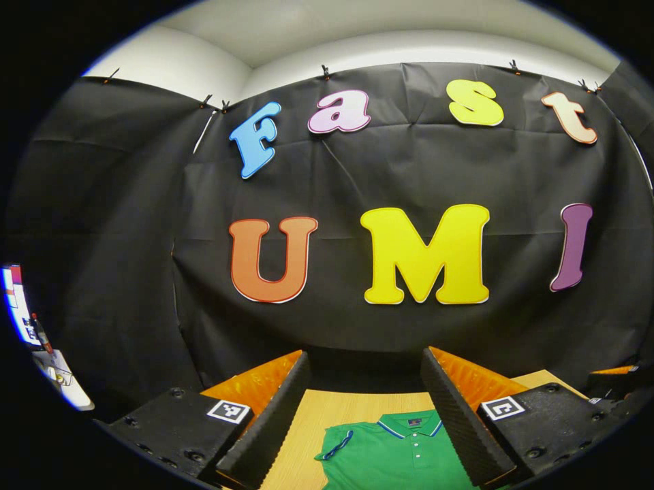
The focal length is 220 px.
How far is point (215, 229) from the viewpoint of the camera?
2.032 ft

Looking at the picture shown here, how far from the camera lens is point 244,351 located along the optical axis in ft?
1.933

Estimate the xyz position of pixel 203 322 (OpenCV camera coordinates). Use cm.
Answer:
(-43.8, 29.1, 62.2)

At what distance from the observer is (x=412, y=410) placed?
0.361 m

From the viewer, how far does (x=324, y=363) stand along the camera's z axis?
20.02 inches

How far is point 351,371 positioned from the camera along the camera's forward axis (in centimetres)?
49.5

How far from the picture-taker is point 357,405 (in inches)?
16.17

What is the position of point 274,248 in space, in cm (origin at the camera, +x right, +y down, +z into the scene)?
(-13.6, 1.1, 55.6)

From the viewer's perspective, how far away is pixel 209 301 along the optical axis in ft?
2.010

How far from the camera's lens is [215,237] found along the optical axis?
2.026 ft

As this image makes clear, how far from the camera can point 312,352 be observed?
0.513 meters

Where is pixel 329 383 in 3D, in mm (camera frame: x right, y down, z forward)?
(-14, 445, 506)
